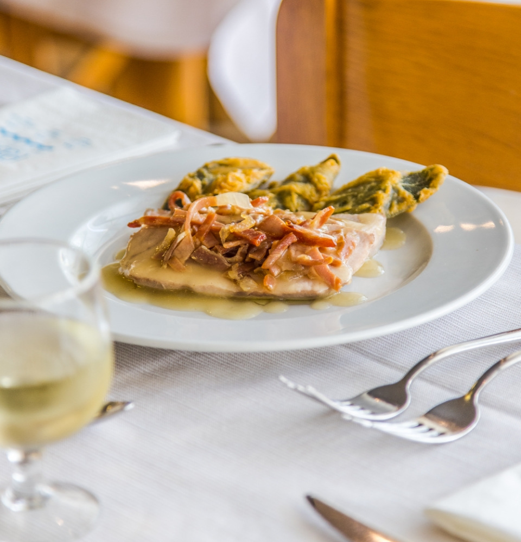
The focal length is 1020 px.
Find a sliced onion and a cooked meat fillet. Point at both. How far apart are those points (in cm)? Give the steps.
Sliced onion: at (234, 199), depth ≈ 57.4 cm
Cooked meat fillet: at (249, 251), depth ≈ 54.2 cm
Offset across the image ≈ 3.1 cm
Depth offset = 57.4 − 54.2 = 3.2 cm
Straight-line distance = √(offset across the image² + depth offset²) = √(3.1² + 3.2²) = 4.5 cm
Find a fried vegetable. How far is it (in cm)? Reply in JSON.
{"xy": [386, 192], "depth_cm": 60.7}
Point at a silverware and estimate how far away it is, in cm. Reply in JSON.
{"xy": [112, 409], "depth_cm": 43.1}
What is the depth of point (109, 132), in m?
0.73
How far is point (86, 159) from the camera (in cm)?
68.5
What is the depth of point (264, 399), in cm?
44.9
